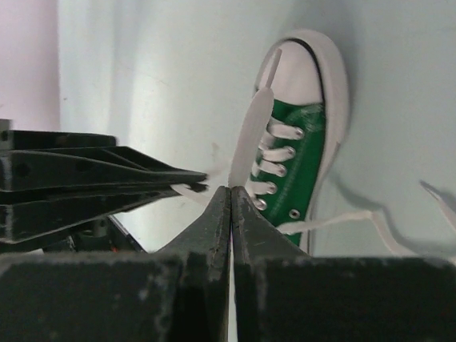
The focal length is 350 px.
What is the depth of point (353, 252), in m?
0.319
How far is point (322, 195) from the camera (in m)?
0.331
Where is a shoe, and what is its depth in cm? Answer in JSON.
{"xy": [301, 141], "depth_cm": 28.4}
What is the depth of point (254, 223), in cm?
9.9
